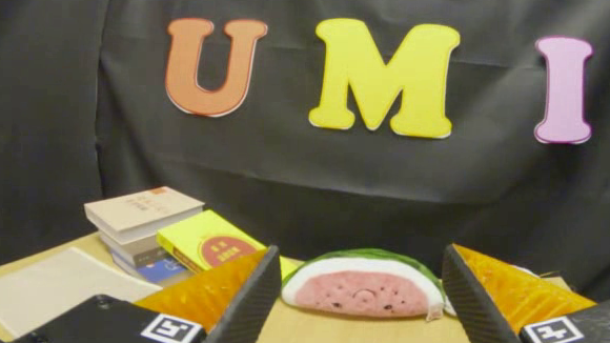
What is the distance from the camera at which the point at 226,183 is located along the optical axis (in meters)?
0.943

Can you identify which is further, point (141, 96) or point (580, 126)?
point (141, 96)

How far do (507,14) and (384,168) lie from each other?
0.545 meters

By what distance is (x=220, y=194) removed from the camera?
0.956 metres

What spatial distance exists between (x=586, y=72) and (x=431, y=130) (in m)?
0.453

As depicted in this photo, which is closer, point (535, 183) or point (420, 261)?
point (535, 183)

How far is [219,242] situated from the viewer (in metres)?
0.704

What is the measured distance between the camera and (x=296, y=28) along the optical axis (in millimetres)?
799

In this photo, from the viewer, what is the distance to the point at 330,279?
0.576 m

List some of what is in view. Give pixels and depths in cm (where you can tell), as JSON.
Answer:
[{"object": "yellow book", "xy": [209, 241], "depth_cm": 69.6}, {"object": "pale sheet", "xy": [49, 288]}, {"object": "watermelon-slice cushion", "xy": [365, 286], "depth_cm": 56.3}]

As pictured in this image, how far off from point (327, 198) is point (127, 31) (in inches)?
33.60

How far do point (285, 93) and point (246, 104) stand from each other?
116mm

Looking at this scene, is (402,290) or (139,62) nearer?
(402,290)

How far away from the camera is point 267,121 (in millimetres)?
875

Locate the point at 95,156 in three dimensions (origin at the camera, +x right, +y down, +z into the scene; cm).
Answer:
(-73.0, -0.8, 100.4)

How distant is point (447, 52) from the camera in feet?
2.296

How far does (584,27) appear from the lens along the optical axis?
1.838ft

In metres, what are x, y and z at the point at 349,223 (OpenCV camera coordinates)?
(0.110, 0.157, 0.870)
